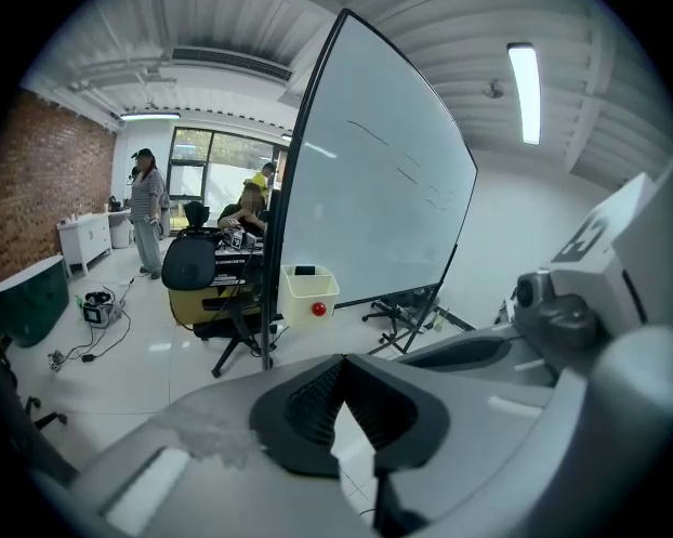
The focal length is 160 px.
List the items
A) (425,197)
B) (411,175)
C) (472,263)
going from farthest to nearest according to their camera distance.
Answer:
(472,263)
(425,197)
(411,175)

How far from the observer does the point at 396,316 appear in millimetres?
1766

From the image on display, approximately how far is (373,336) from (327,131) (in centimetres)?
167.7

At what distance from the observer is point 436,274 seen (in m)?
0.948

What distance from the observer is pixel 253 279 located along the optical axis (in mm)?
833

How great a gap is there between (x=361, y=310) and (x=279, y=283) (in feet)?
5.575

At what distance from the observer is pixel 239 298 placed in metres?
0.752

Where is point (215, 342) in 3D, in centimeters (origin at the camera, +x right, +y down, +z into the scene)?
(-93.8, 57.6, 104.1)

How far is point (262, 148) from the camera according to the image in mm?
2896

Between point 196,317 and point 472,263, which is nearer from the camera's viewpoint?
point 196,317

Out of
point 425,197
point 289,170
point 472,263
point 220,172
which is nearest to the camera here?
point 289,170

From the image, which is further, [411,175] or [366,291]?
[366,291]

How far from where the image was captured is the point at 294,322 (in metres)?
0.331

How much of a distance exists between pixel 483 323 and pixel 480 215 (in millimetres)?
1504

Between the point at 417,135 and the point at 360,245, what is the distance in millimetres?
414

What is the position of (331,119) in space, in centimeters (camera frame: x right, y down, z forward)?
(-1.1, -32.5, 28.1)

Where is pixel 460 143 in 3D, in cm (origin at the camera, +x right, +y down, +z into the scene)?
(59.7, -60.5, 55.4)

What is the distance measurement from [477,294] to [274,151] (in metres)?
4.671

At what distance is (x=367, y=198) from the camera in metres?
0.420

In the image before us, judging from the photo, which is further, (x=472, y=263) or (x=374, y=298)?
(x=472, y=263)

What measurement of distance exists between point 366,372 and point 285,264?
0.335 metres

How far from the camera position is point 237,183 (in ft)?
9.473

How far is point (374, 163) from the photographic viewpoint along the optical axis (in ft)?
1.260
